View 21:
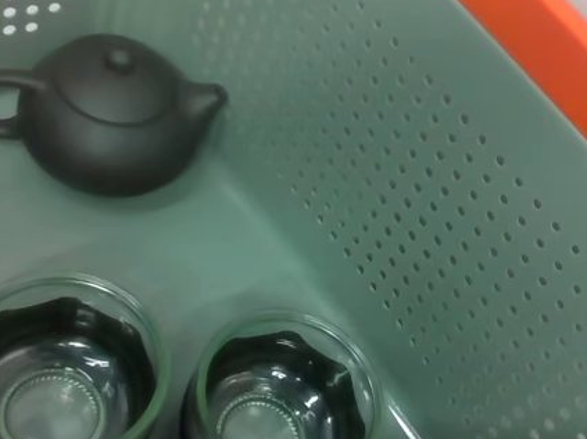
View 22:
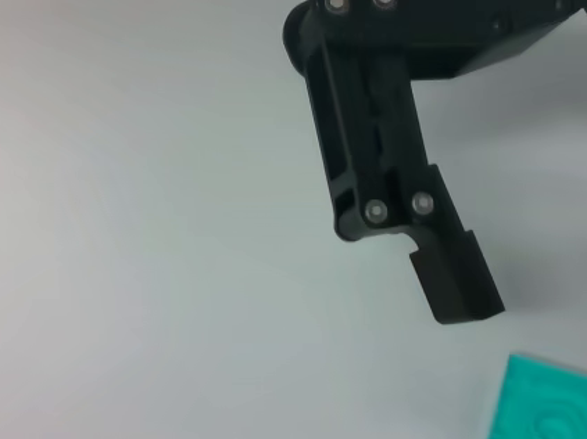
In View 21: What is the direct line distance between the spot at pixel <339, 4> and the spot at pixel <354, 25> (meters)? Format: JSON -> {"answer_m": 0.01}
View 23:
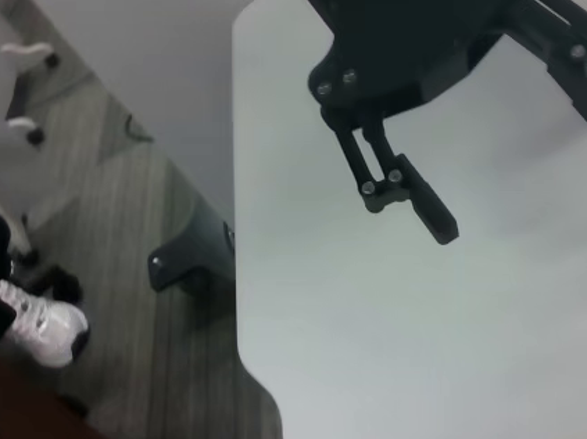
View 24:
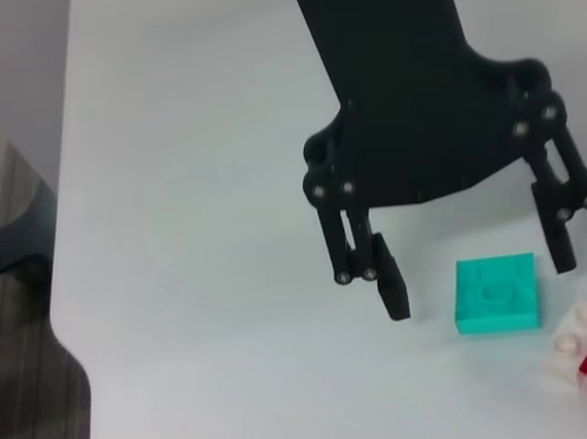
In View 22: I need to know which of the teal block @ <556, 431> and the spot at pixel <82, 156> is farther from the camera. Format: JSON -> {"answer": "spot at pixel <82, 156>"}
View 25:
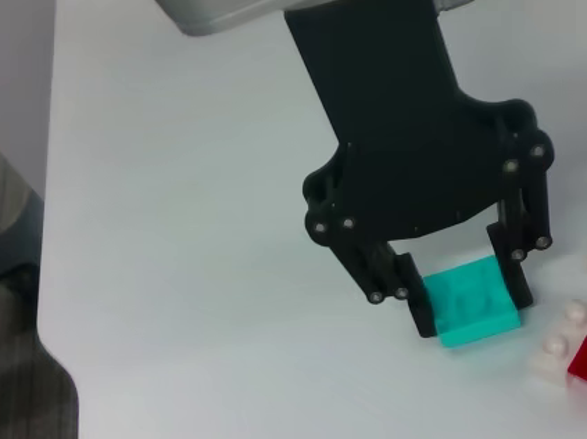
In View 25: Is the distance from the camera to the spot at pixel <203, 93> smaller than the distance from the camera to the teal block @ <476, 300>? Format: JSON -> {"answer": false}
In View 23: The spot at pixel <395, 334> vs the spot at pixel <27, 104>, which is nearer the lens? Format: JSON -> {"answer": "spot at pixel <395, 334>"}
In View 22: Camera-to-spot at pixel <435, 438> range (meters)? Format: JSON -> {"answer_m": 0.22}
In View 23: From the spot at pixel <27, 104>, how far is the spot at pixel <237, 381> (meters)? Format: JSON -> {"answer_m": 1.54}
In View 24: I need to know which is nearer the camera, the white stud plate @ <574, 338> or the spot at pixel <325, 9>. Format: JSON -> {"answer": "spot at pixel <325, 9>"}
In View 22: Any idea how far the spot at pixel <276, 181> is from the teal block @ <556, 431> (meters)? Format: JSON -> {"answer_m": 0.12}
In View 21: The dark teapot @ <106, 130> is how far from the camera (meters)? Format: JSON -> {"answer_m": 0.37}
